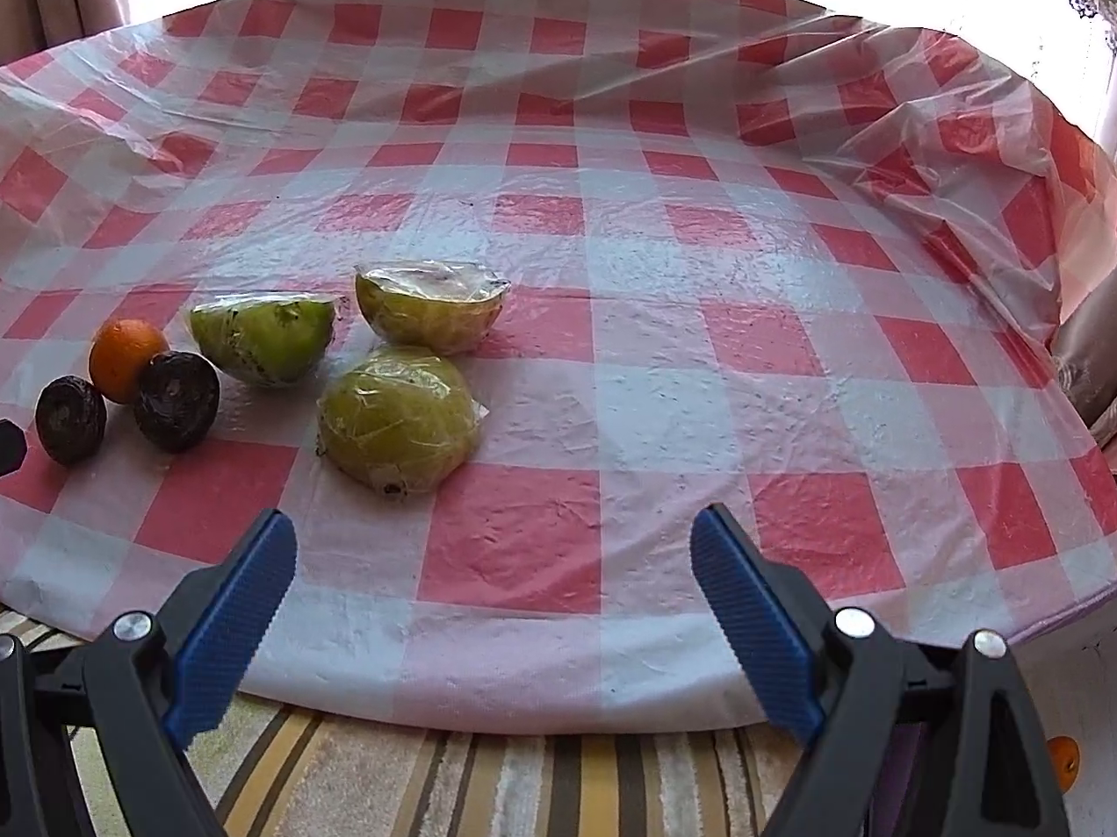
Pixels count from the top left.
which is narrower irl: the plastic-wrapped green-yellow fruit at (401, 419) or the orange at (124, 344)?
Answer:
The orange
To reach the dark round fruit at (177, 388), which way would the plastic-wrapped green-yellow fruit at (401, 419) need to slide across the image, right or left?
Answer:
Left
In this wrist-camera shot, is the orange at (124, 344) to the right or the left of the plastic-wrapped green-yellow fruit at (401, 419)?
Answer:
Left
